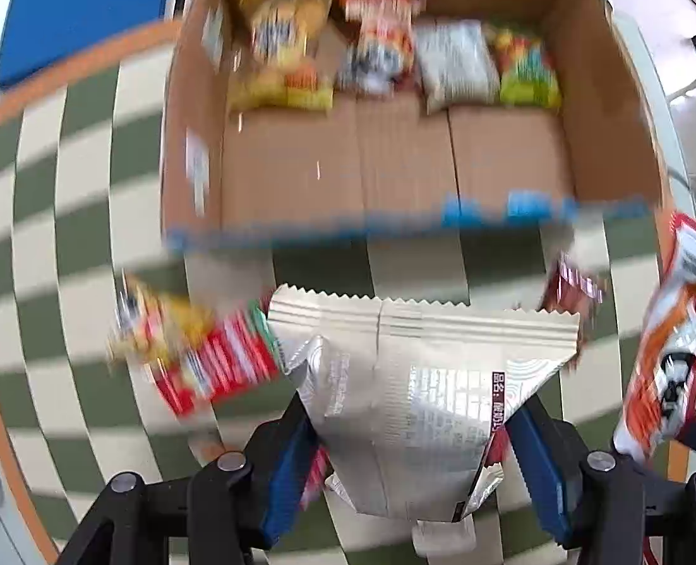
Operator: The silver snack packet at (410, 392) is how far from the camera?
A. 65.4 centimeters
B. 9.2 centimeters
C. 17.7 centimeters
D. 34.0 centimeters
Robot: B. 9.2 centimeters
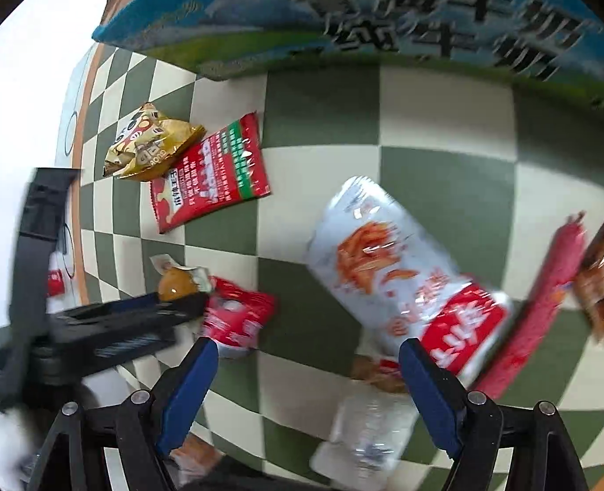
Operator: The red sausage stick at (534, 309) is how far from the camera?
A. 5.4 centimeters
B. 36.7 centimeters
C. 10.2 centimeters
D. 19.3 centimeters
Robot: C. 10.2 centimeters
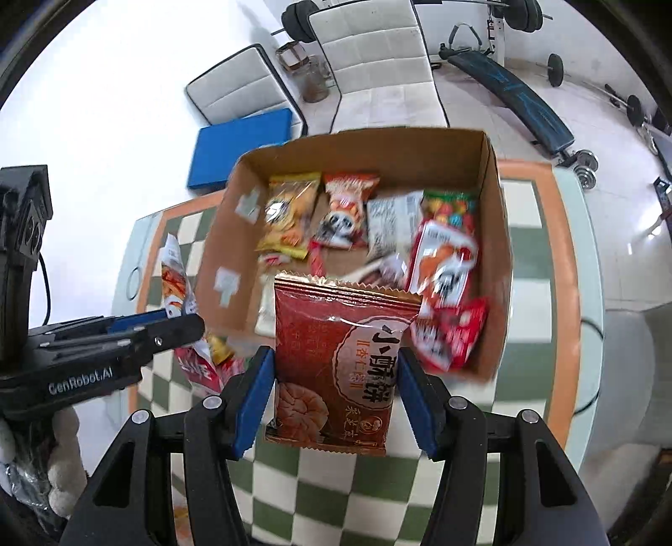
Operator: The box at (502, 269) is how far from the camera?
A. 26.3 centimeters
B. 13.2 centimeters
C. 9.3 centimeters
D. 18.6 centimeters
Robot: D. 18.6 centimeters
